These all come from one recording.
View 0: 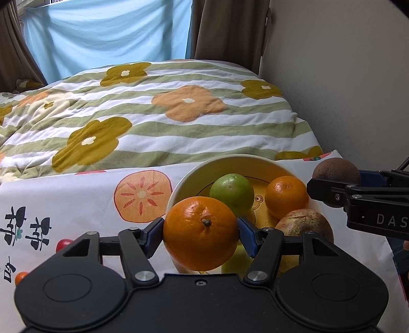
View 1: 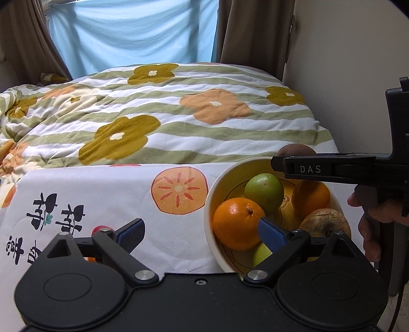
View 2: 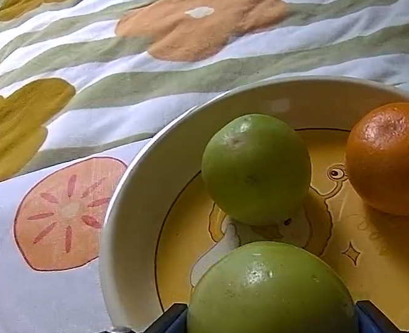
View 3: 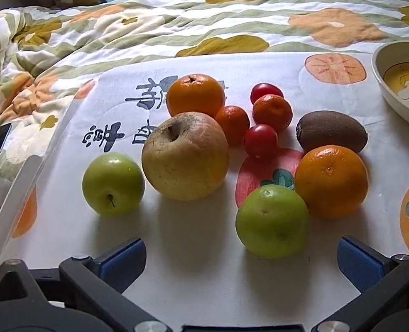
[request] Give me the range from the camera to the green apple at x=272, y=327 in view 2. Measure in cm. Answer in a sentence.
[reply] The camera is 11.4 cm from the green apple at x=272, y=327 in view 2.
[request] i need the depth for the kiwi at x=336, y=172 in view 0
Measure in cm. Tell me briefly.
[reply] Roughly 13.7 cm from the viewpoint.
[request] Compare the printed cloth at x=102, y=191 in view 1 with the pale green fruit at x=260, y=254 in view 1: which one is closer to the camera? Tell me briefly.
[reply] The pale green fruit, it seems.
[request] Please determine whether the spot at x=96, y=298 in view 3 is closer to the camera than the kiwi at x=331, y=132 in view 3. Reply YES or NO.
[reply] YES.
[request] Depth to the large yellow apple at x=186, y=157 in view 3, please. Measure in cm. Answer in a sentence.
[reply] I'd estimate 23.7 cm.
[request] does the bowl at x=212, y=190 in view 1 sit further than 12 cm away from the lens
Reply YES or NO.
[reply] YES.
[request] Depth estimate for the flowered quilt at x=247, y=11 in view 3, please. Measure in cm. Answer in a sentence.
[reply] It's about 92.6 cm away.
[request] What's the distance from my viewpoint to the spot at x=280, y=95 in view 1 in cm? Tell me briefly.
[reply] Around 84.6 cm.
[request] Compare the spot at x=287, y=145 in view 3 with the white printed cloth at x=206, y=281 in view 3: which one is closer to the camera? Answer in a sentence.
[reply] That's the white printed cloth at x=206, y=281 in view 3.
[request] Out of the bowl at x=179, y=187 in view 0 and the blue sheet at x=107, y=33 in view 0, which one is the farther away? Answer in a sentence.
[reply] The blue sheet is the more distant one.
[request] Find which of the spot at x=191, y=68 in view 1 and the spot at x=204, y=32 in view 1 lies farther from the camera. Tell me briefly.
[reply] The spot at x=204, y=32 in view 1, I'd say.
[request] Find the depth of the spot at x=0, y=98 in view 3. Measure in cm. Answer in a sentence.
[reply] Its depth is about 75.5 cm.
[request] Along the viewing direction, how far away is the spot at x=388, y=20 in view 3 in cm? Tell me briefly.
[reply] About 84.3 cm.
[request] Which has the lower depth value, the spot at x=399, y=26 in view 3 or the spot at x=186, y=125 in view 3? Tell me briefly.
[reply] the spot at x=186, y=125 in view 3
